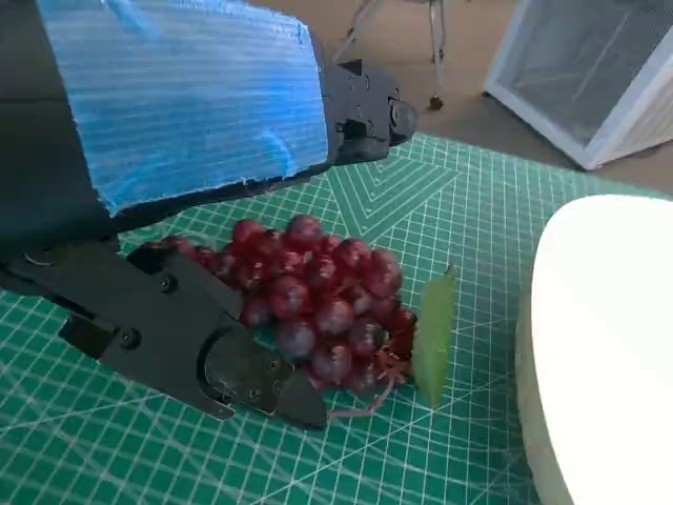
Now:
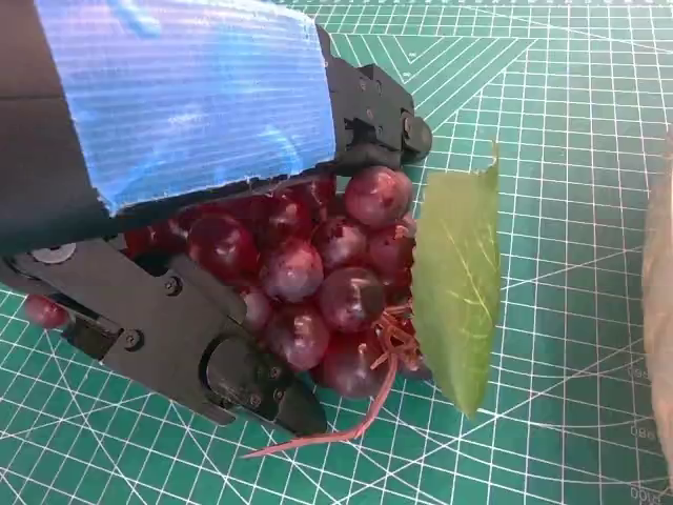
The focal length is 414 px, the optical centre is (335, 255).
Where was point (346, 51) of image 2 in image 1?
hidden
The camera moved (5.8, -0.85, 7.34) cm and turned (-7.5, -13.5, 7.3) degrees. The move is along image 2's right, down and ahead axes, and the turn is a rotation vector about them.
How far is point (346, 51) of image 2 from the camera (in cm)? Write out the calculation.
Match in image 1: hidden, so can't triangulate
Depth ≈ 25.0 cm
